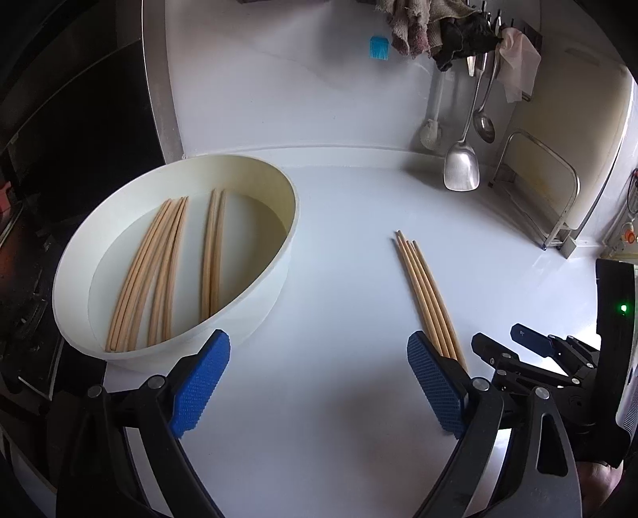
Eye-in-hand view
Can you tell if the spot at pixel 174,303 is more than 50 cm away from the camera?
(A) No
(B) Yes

A

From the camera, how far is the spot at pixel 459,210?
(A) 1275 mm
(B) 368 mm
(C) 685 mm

B

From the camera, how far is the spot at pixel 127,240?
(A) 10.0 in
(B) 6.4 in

A

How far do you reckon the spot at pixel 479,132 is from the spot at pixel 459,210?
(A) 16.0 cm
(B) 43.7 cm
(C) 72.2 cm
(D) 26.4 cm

A

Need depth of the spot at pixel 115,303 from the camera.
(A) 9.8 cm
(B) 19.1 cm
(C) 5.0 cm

B

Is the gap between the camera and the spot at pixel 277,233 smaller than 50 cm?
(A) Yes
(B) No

A

